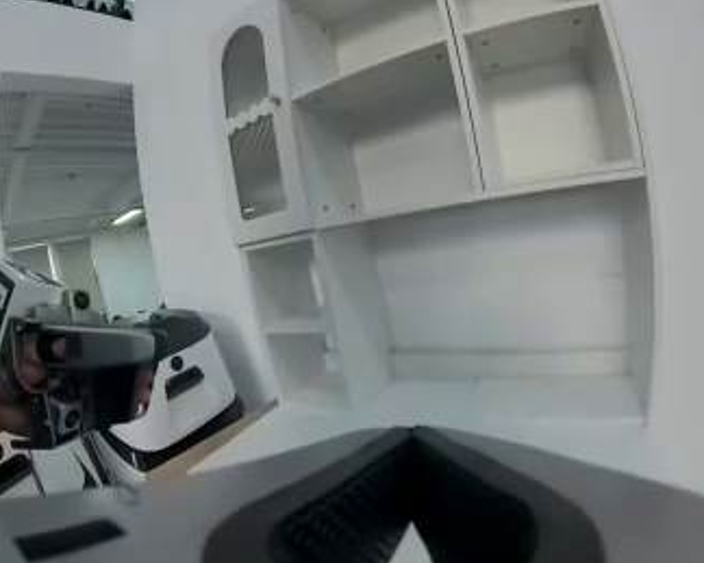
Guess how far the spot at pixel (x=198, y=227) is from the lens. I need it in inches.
56.5 in
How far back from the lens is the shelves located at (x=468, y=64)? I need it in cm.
50.1 cm
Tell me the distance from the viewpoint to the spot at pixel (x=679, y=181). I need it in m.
0.373 m
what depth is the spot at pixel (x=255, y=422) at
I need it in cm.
93.7 cm
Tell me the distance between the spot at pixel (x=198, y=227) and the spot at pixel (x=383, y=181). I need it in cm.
94.4 cm
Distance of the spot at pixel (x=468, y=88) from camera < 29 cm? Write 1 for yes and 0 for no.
0
